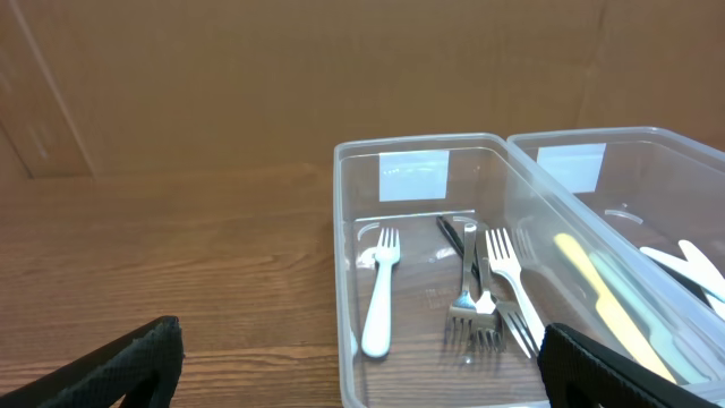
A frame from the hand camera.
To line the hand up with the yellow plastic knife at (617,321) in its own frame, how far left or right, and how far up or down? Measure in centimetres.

20.6 centimetres to the right and 14.1 centimetres down

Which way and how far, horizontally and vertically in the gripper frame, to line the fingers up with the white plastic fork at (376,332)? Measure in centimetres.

1.1 centimetres to the right and 14.8 centimetres down

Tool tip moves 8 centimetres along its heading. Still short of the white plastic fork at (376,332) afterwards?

yes

